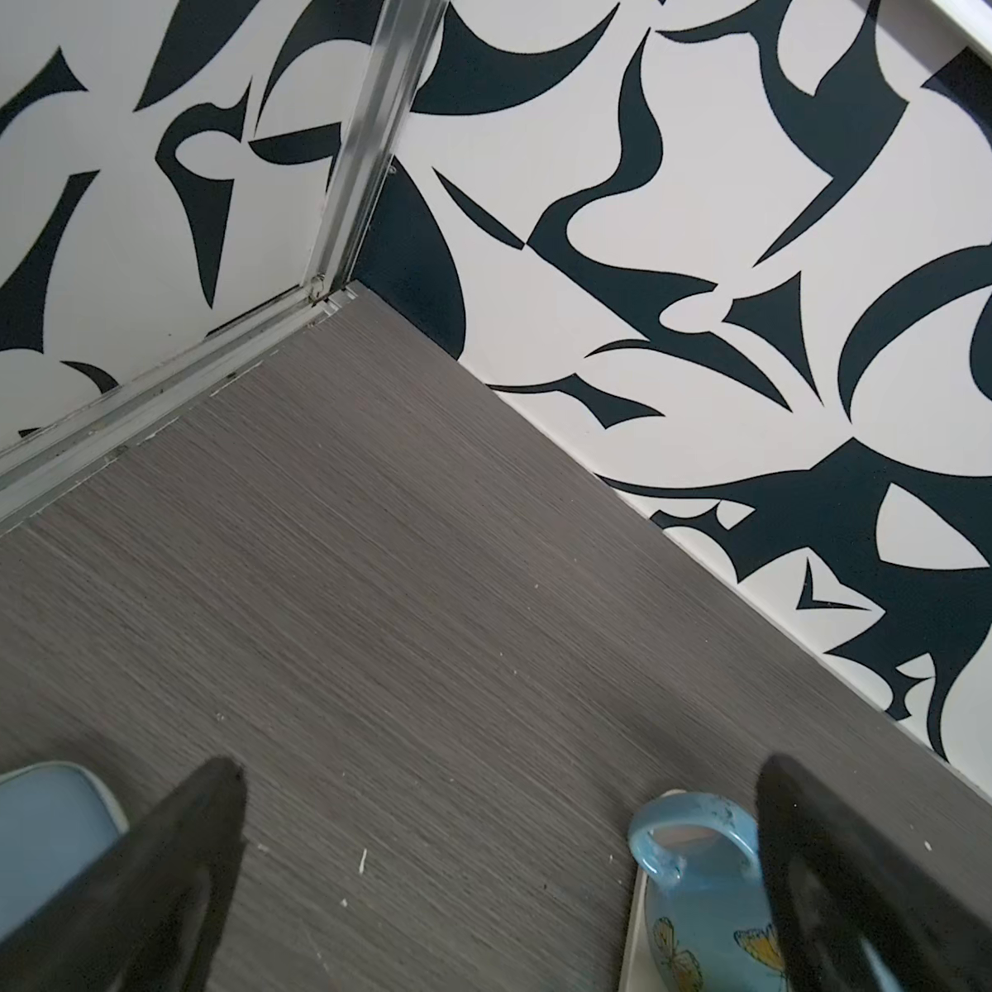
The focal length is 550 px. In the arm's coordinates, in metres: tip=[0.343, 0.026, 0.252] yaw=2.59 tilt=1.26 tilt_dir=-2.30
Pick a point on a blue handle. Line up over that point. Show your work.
Blue handle: at (708, 811)
Spot straight below the gripper: (226, 941)
Offset right in the picture ≈ 0.216 m
Offset up in the picture ≈ 0.051 m
Picture right, in the arm's axes = (cos(yaw), sin(yaw)) = (cos(2.59), sin(2.59)) = (-0.852, 0.524)
Picture up, in the arm's axes = (-sin(yaw), cos(yaw)) = (-0.524, -0.852)
Move = offset right × picture right + offset up × picture up = 0.216 × (-0.852, 0.524) + 0.051 × (-0.524, -0.852) = (-0.211, 0.070) m
New position = tip + move = (0.343, 0.026) + (-0.211, 0.070) = (0.132, 0.096) m
Distance to move = √((-0.211)² + 0.070²) = 0.222 m
Lined up before the move (within 0.02 m)? 0.222 ≥ 0.02, so no
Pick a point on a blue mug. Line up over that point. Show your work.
Blue mug: at (708, 911)
Spot straight below the gripper: (226, 941)
Offset right in the picture ≈ 0.240 m
Offset up in the picture ≈ 0.015 m
Picture right, in the arm's axes = (cos(yaw), sin(yaw)) = (cos(2.59), sin(2.59)) = (-0.852, 0.524)
Picture up, in the arm's axes = (-sin(yaw), cos(yaw)) = (-0.524, -0.852)
Move = offset right × picture right + offset up × picture up = 0.240 × (-0.852, 0.524) + 0.015 × (-0.524, -0.852) = (-0.212, 0.113) m
New position = tip + move = (0.343, 0.026) + (-0.212, 0.113) = (0.131, 0.139) m
Distance to move = √((-0.212)² + 0.113²) = 0.240 m
Lined up before the move (within 0.02 m)? 0.240 ≥ 0.02, so no
